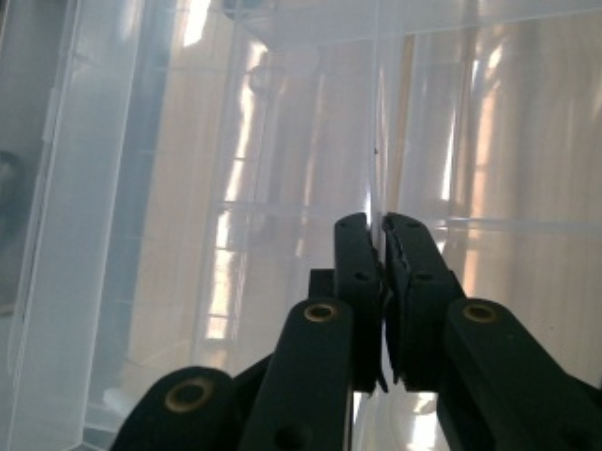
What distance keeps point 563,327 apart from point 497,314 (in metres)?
0.207

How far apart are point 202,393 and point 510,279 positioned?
23.7cm

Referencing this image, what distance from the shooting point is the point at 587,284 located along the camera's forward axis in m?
0.228

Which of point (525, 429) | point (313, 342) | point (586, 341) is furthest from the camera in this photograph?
point (586, 341)

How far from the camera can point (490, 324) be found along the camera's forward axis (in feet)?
0.227

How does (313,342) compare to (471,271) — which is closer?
(313,342)

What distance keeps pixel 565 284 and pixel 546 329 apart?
0.030 meters

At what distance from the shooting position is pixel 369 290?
0.085m

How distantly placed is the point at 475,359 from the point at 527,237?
21.4cm

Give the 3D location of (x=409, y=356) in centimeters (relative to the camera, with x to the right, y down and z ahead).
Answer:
(2.3, 2.7, 8.4)

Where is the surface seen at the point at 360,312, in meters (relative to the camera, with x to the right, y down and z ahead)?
(0.013, 0.018, 0.085)

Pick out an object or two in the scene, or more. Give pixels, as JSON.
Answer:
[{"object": "lid", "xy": [518, 141]}]

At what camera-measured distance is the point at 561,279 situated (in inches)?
9.22

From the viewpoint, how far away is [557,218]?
0.766 ft

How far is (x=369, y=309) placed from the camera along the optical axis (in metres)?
0.085

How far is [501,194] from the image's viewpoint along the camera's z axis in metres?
0.248

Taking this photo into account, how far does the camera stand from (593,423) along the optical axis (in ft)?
0.157
